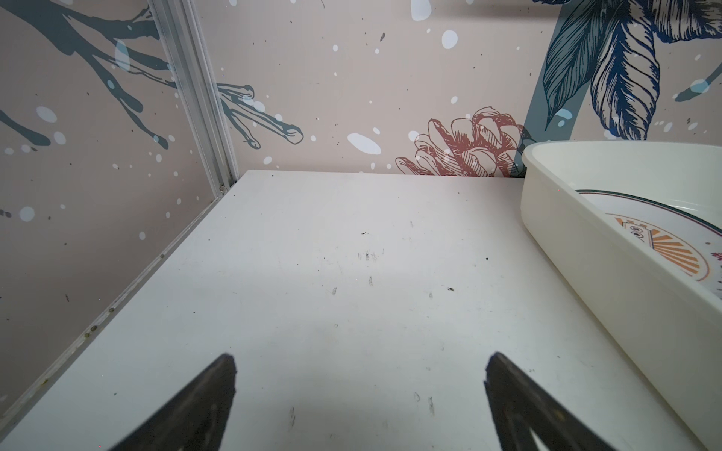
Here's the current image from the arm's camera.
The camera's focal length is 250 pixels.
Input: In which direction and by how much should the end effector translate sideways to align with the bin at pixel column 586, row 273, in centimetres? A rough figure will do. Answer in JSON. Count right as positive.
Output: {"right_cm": 21}
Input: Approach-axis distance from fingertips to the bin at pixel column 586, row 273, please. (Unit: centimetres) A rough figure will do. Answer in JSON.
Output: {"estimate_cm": 12}
